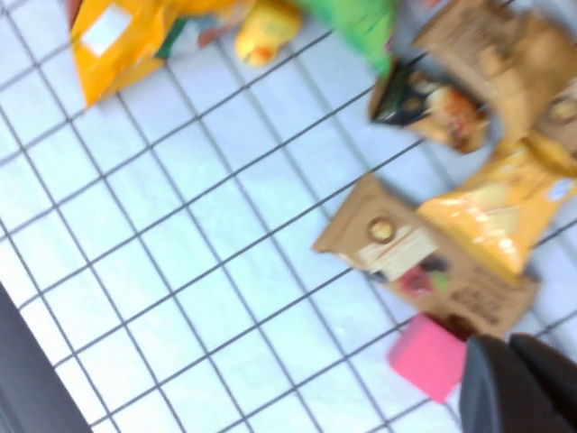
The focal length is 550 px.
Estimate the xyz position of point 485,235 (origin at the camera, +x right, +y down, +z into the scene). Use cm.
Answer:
(12.4, 0.4, 34.2)

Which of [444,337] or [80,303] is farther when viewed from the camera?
[80,303]

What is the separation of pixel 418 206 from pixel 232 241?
12.9 cm

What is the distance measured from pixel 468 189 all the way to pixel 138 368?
0.823 ft

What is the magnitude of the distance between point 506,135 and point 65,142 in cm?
29.8

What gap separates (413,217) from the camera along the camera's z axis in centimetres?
35.5

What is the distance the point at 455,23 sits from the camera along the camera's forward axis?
1.139 feet

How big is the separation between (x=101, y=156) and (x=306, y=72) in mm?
155

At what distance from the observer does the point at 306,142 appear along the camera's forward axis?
1.231ft

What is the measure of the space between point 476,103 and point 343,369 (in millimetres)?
193

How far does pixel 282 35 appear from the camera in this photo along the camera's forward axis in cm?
35.6

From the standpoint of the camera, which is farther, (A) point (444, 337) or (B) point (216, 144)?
(B) point (216, 144)

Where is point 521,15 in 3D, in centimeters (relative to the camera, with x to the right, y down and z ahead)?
(14.8, -13.4, 34.8)

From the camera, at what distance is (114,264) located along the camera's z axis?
385mm

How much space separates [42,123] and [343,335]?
0.258m

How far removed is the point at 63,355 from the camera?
15.20 inches

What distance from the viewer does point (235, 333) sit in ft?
1.232

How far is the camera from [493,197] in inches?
13.34

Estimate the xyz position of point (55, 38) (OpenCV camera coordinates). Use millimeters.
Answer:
(-165, -136, 394)

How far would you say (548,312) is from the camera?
1.172 feet
